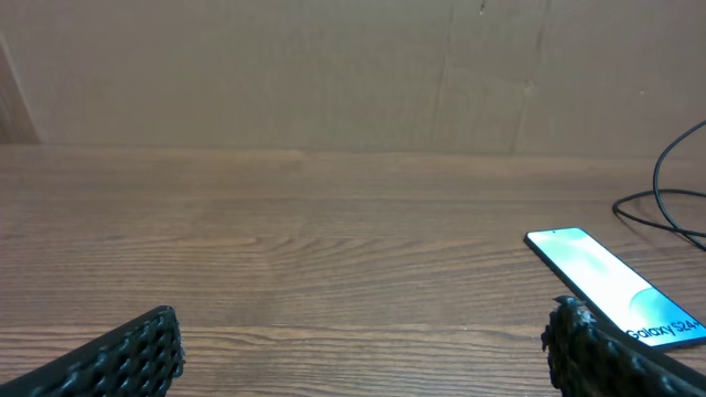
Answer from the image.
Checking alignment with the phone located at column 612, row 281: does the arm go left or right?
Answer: Aligning the TCP with the phone located at column 612, row 281 requires a shift to the right.
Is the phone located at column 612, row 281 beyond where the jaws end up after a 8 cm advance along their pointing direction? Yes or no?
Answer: Yes
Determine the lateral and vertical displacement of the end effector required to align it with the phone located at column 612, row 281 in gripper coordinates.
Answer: The alignment correction needed for the phone located at column 612, row 281 in gripper coordinates is 25.0 cm right and 15.0 cm down.
